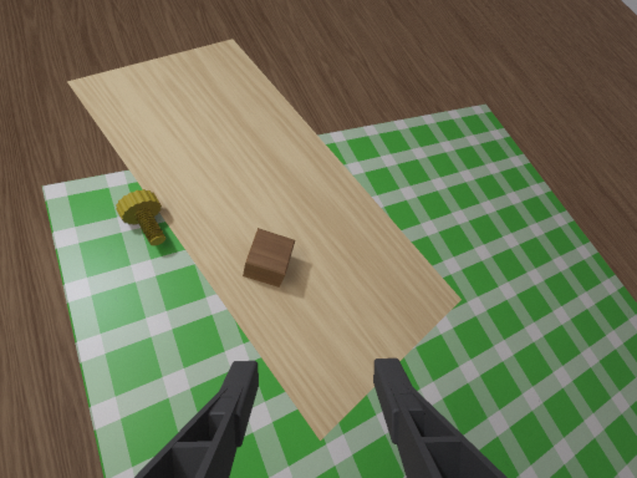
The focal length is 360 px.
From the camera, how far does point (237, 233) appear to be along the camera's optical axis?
0.388 metres

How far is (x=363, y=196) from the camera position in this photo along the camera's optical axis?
0.456 meters

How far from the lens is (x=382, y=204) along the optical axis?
458mm

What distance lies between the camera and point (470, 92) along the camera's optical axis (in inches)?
83.79

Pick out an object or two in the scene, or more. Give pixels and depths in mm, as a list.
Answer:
- bolt [142, 213]: 344 mm
- block [269, 258]: 342 mm

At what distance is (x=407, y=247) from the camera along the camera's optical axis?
0.438 metres

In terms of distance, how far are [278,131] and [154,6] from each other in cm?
180.3

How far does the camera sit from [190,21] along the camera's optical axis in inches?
70.02

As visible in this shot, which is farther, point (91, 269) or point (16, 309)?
point (16, 309)

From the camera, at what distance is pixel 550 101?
2.315 meters

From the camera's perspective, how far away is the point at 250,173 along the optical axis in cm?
42.7

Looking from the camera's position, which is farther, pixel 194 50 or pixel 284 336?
pixel 194 50

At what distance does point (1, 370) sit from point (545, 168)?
248.4 centimetres

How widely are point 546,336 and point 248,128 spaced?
45.1 cm

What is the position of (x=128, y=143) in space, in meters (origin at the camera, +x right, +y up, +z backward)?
(-0.214, 0.108, -0.402)

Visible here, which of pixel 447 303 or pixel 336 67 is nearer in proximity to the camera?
pixel 447 303

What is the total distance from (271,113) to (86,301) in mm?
310

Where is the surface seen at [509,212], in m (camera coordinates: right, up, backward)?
(0.275, 0.038, -0.512)
